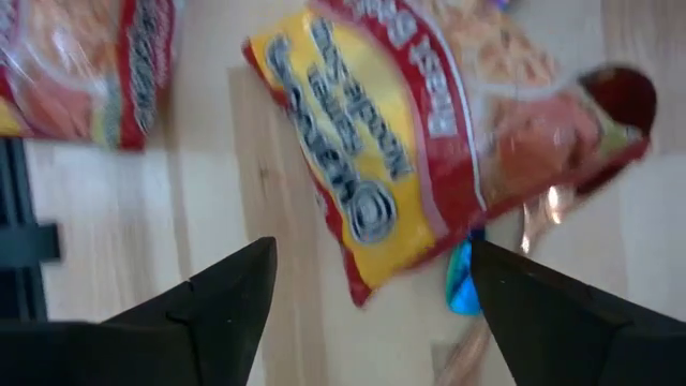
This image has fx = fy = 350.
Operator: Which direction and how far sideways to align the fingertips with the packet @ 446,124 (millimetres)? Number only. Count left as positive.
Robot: -23
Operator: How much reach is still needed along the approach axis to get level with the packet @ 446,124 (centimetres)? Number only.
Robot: 2
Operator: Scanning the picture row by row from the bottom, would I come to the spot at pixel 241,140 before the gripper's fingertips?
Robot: no
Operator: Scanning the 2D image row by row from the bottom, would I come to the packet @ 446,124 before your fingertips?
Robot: no
